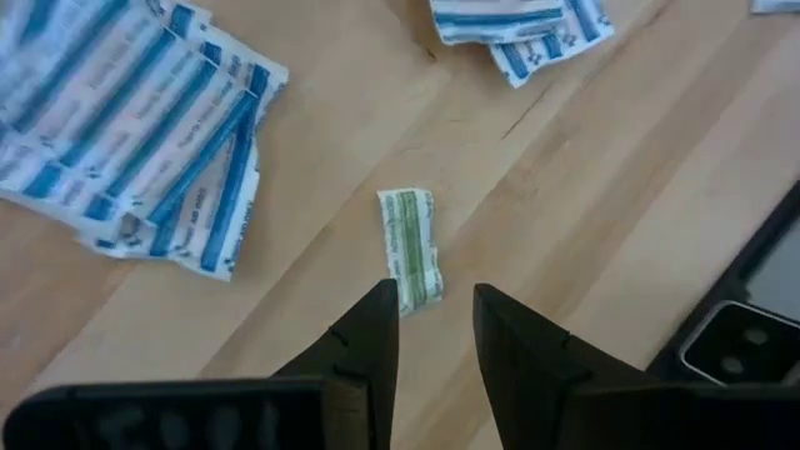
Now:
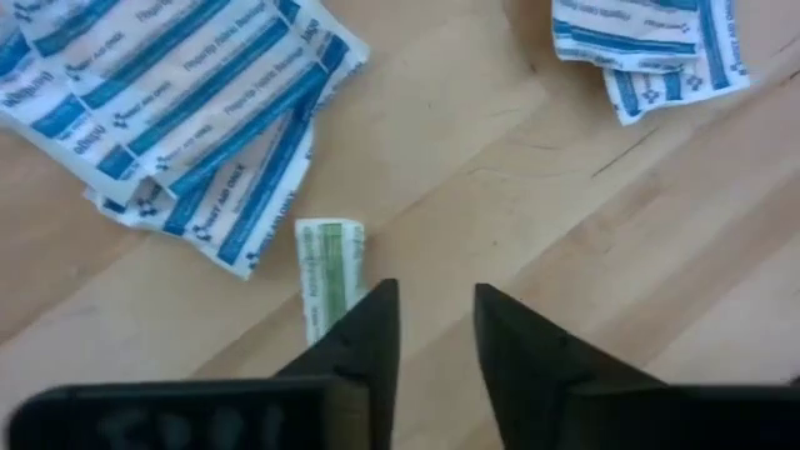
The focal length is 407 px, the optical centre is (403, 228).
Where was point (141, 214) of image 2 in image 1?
[129, 245]
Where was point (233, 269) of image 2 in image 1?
[215, 275]
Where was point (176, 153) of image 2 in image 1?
[147, 189]
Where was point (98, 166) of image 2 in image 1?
[84, 214]
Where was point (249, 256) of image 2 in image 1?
[226, 262]
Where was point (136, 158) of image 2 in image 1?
[114, 200]
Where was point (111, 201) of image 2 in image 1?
[102, 240]
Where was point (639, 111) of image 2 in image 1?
[527, 73]
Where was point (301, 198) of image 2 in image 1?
[260, 205]
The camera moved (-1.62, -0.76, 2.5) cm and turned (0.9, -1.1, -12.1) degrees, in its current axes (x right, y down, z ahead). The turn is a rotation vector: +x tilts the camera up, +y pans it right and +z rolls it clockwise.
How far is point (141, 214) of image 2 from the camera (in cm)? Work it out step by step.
Match in image 1: (129, 245)
Lens distortion: small
With the camera's turn undone = (129, 245) rotated by (-0.9, 1.1, 12.1) degrees = (142, 195)
Shift in y = 195 - 214 = -19 px
Pixels from centre = 195 - 228 = -33 px
Depth = (focal length × move down - pixels from centre × move ahead) / shift = (407 × (-0.76) - (-33) × 2.5) / (-19) = (-309.32 - (-82.5)) / (-19) = -226.82 / (-19) = 11.9 cm
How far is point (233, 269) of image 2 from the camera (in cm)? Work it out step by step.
Match in image 1: (215, 275)
Lens distortion: small
With the camera's turn undone = (215, 275) rotated by (-0.9, 1.1, 12.1) degrees = (218, 242)
Shift in y = 242 - 269 = -27 px
Pixels from centre = 242 - 228 = 14 px
Depth = (focal length × move down - pixels from centre × move ahead) / shift = (407 × (-0.76) - 14 × 2.5) / (-27) = (-309.32 - 35) / (-27) = -344.32 / (-27) = 12.8 cm
